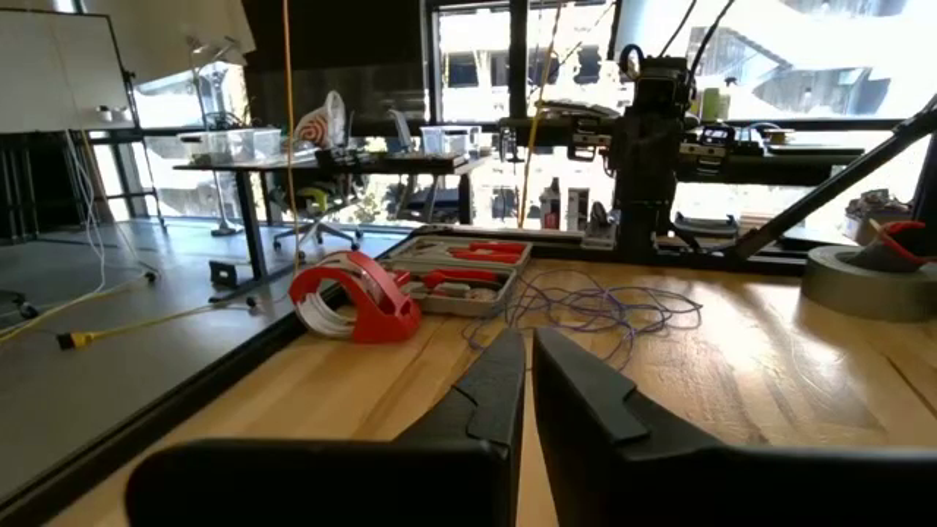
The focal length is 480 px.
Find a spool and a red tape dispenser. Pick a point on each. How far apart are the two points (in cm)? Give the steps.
Spool: pixel (893, 297), depth ≈ 53.7 cm
Red tape dispenser: pixel (385, 322), depth ≈ 50.7 cm
Difference across the image ≈ 57.7 cm
Depth difference = 53.7 - 50.7 = 3.0 cm
Total distance = sqrt(difference across the image^2 + depth difference^2) = sqrt(57.7^2 + 3.0^2) = 57.8 cm
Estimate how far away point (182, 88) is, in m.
4.07
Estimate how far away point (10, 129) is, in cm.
340.6
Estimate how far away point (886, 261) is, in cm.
54.9
